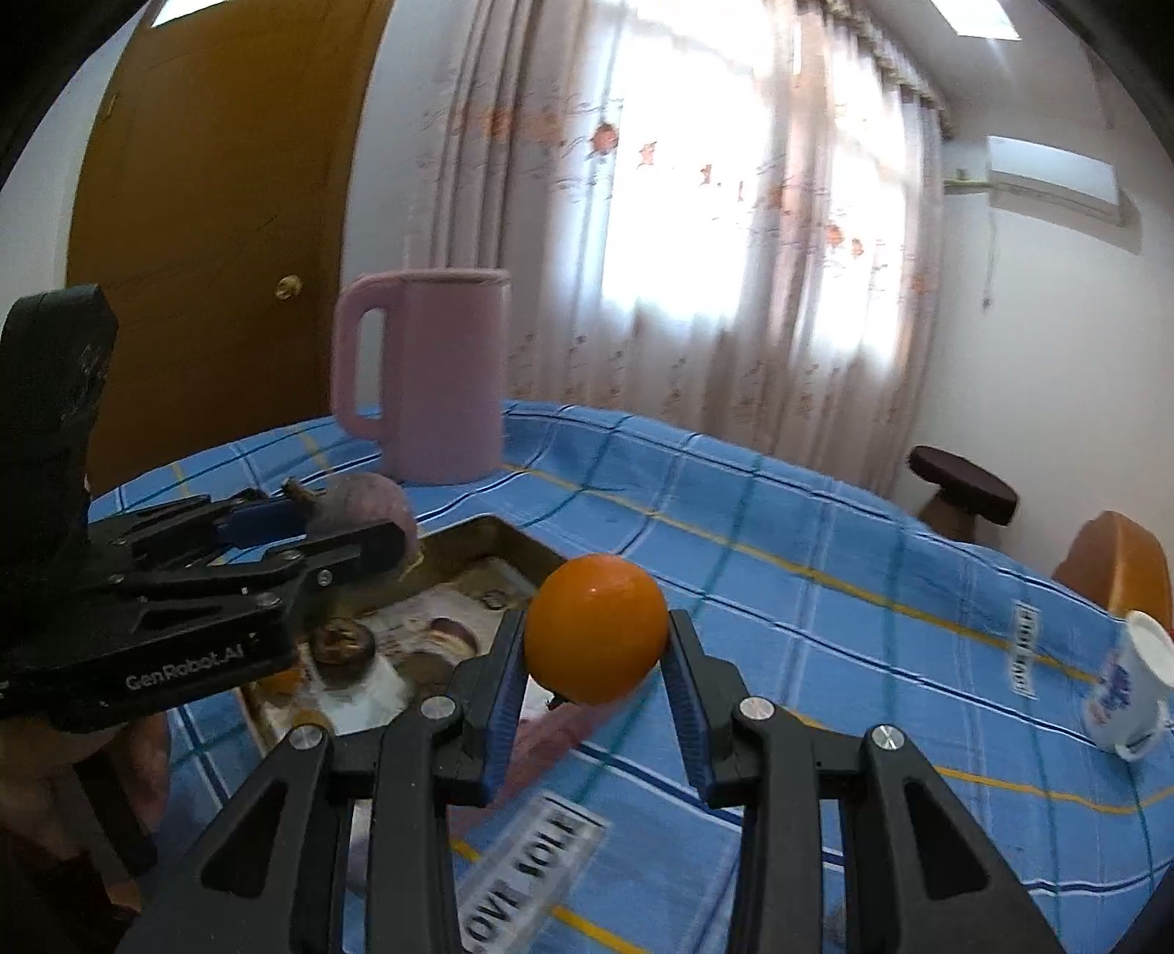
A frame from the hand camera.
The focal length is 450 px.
If someone denied that the pink jug is farther from the camera than the orange near (596,621), would they be right or wrong? Answer: Wrong
Would the orange near (596,621) need a longer hook than the pink jug to pull it in to the camera? Answer: No
When carrying the pink jug past obstacles, does the arm need less clearance than with the orange near (596,621)? Answer: No
If the orange near (596,621) and the pink jug were each laid flat in a case, which would need the longer case, the pink jug or the orange near (596,621)? Answer: The pink jug
